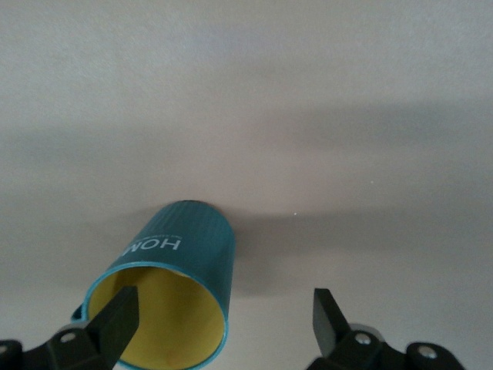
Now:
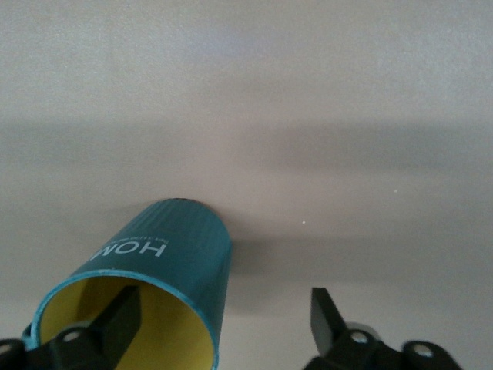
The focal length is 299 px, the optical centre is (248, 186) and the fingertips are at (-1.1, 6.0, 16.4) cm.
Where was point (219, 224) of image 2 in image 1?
[222, 220]
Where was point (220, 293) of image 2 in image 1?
[227, 277]
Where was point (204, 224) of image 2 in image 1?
[210, 221]
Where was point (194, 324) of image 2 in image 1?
[208, 301]
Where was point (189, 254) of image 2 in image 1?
[200, 247]
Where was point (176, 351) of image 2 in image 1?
[194, 326]
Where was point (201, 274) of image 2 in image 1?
[211, 261]
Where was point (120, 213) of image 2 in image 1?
[137, 216]
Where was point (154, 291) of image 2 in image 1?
[175, 277]
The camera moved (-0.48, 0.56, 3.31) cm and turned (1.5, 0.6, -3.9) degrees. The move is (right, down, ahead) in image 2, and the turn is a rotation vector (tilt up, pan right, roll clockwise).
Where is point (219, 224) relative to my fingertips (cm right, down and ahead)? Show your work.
In image 1: (222, 220)
Lens distortion: small
Corrected for the turn = (222, 220) rotated by (-1.5, -0.6, 3.9) degrees = (216, 226)
Disparity in x = 216 − 219 = -3 px, too small to triangulate
Estimated depth ≈ 20.8 cm
Right of the camera = (x − centre x) × depth / focal length = (219 − 248) × 20.8 / 299 = -2.0 cm
Down from the camera = (y − centre y) × depth / focal length = (224 − 186) × 20.8 / 299 = 2.6 cm
From the fingertips = (right, down, depth) − fingertips = (-2.0, 2.6, 20.8) − (-1.1, 6.0, 16.4) = (-0.9, -3.4, 4.4) cm
Between the fingers? no
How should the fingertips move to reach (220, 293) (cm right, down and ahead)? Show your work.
In image 1: (227, 277)
Lens distortion: small
Corrected for the turn = (227, 277) rotated by (-1.5, -0.6, 3.9) degrees = (217, 284)
Disparity in y = 284 − 293 = -9 px, too small to triangulate
Estimated depth ≈ 15.7 cm
Right of the camera = (x − centre x) × depth / focal length = (220 − 248) × 15.7 / 299 = -1.5 cm
Down from the camera = (y − centre y) × depth / focal length = (293 − 186) × 15.7 / 299 = 5.6 cm
From the fingertips = (right, down, depth) − fingertips = (-1.5, 5.6, 15.7) − (-1.1, 6.0, 16.4) = (-0.4, -0.4, -0.7) cm
Between the fingers? yes
